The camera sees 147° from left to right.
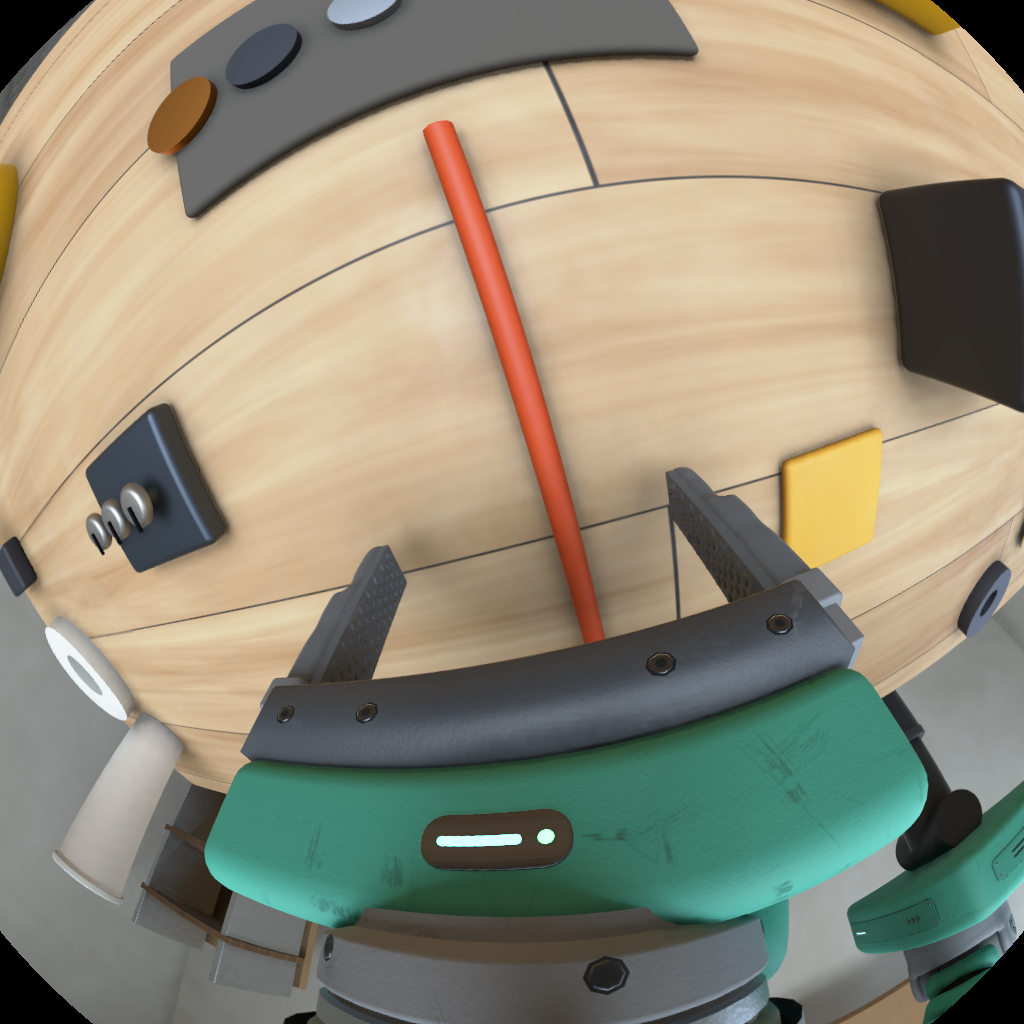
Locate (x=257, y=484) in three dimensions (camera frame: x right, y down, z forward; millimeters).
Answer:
(-126, -14, 169)

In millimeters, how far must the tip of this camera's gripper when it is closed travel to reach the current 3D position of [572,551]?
29

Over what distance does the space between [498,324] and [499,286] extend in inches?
0.55

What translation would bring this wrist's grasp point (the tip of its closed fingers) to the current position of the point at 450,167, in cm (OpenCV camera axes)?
(-2.8, -12.8, -5.0)

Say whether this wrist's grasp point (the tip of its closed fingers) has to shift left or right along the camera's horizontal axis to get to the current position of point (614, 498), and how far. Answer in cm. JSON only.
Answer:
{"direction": "right", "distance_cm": 3.9}

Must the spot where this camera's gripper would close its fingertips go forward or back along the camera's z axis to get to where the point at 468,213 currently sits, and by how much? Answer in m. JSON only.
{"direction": "back", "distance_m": 0.042}

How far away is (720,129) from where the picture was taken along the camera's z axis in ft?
0.311

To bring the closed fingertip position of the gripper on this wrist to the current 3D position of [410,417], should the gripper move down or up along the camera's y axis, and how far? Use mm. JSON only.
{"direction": "up", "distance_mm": 46}

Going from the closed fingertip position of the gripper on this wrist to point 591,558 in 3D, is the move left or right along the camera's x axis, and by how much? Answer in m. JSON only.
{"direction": "right", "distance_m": 0.032}

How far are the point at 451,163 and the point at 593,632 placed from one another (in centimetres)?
21.4

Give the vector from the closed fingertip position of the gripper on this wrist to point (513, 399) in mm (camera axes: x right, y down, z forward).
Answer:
(-6, -49, -8)

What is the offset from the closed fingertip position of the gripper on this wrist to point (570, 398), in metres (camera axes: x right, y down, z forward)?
(0.017, -0.052, 0.000)

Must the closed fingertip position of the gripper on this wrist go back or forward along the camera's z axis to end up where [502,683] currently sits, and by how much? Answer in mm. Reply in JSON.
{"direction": "back", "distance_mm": 92}

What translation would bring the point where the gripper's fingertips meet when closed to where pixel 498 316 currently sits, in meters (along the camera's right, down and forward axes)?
(-0.011, -0.076, -0.024)

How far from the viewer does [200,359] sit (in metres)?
0.140

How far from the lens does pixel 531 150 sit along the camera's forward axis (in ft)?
0.351

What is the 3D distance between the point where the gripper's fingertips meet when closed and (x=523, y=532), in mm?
28

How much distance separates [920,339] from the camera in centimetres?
10.9

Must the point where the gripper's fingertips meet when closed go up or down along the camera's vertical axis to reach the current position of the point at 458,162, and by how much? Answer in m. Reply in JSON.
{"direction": "up", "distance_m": 0.131}
